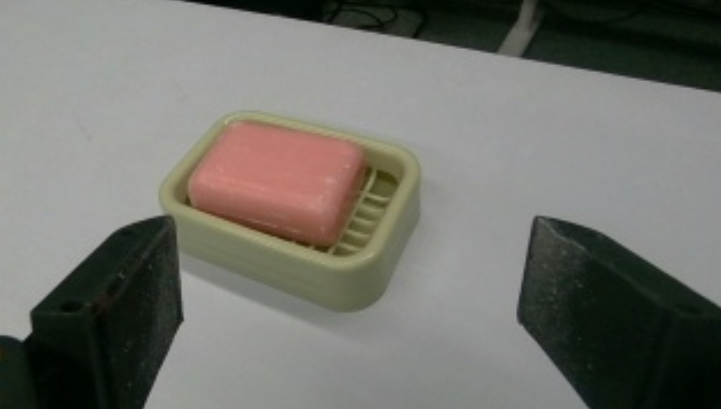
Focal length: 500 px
Operator: ok so pixel (x=598, y=125) and the soap dish at (x=375, y=256), which one is further away from the camera in this shot
Reply in plain English.
Robot: Comparing the soap dish at (x=375, y=256) and pixel (x=598, y=125), the more distant object is pixel (x=598, y=125).
Operator: ok so pixel (x=435, y=8) and pixel (x=487, y=134), which one is further away from the camera in this shot
Reply in plain English.
Robot: Comparing pixel (x=487, y=134) and pixel (x=435, y=8), the more distant object is pixel (x=435, y=8).
Operator: ok so pixel (x=345, y=47) and pixel (x=283, y=368), which one is further away from the camera in this shot
Reply in plain English.
Robot: Comparing pixel (x=283, y=368) and pixel (x=345, y=47), the more distant object is pixel (x=345, y=47).
